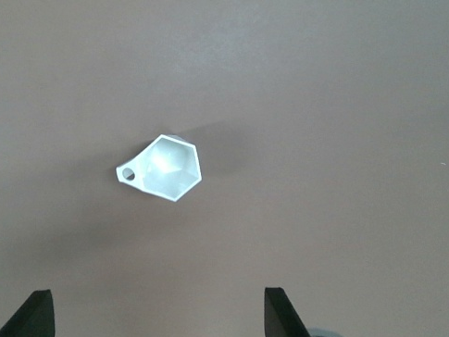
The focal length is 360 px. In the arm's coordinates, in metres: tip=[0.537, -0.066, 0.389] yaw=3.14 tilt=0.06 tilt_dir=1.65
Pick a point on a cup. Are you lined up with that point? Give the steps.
Cup: at (166, 169)
Where the gripper would land: (171, 161)
Offset right in the picture ≈ -0.008 m
Offset up in the picture ≈ -0.012 m
Picture right, in the arm's axes = (cos(yaw), sin(yaw)) = (cos(3.14), sin(3.14)) = (-1.000, 0.002)
Picture up, in the arm's axes = (-sin(yaw), cos(yaw)) = (-0.002, -1.000)
Move = offset right × picture right + offset up × picture up = -0.008 × (-1.000, 0.002) + (-0.012) × (-0.002, -1.000) = (0.008, 0.012) m
Goal = tip + move = (0.537, -0.066) + (0.008, 0.012) = (0.545, -0.054) m
Distance to move = √(0.008² + 0.012²) = 0.014 m
Lined up (within 0.02 m)? 0.014 < 0.02, so yes
